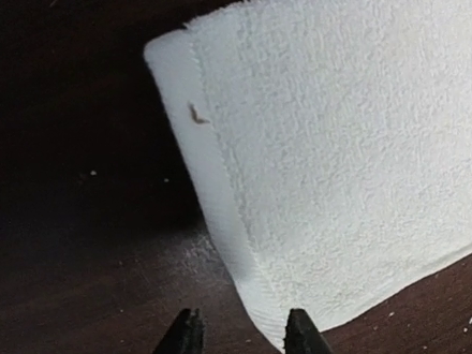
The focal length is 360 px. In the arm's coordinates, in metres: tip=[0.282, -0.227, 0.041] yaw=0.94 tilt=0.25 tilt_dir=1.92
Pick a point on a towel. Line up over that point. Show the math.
Towel: at (371, 120)
Where the gripper would land: (229, 266)
Error right in the image ≈ 0.049 m
Error up in the image ≈ 0.053 m
Image right, in the arm's axes = (cos(yaw), sin(yaw)) = (cos(0.94), sin(0.94)) = (0.590, 0.808)
Image up, in the arm's axes = (-sin(yaw), cos(yaw)) = (-0.808, 0.590)
Move = error right × image right + error up × image up = 0.049 × (0.590, 0.808) + 0.053 × (-0.808, 0.590) = (-0.014, 0.071) m
Goal = tip + move = (0.282, -0.227) + (-0.014, 0.071) = (0.268, -0.156) m
Distance to move = √((-0.014)² + 0.071²) = 0.072 m
Lined up before moving (within 0.02 m)? 0.072 ≥ 0.02, so no
